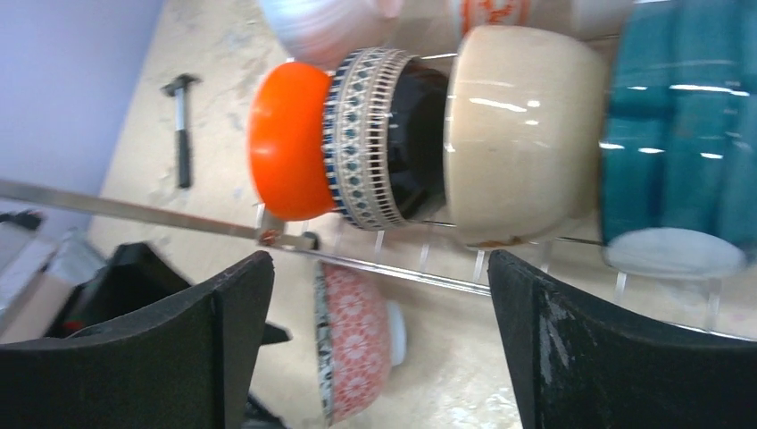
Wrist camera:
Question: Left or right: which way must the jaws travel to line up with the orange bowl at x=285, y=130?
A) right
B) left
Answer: B

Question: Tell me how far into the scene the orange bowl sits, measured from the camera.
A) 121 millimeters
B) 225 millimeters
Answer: B

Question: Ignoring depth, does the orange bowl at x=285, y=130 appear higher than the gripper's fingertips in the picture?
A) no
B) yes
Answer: B

